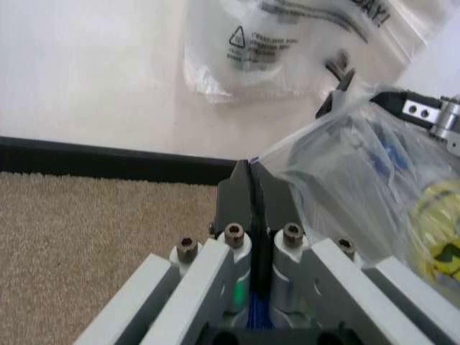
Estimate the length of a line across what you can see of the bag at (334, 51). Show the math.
Physical span: about 25.9 cm
Edge pixels: (185, 51), (417, 51)
Span in the image = 417 - 185 = 232 px
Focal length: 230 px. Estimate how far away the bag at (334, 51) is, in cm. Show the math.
Depth = focal length * physical span / span in the image = 230 * 25.9 / 232 = 25.7 cm
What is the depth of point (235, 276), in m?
0.087
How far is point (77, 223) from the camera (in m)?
0.339
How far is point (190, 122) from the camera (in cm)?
37.0
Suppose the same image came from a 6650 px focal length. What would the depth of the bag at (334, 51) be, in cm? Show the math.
Depth = focal length * physical span / span in the image = 6650 * 25.9 / 232 = 742.4 cm
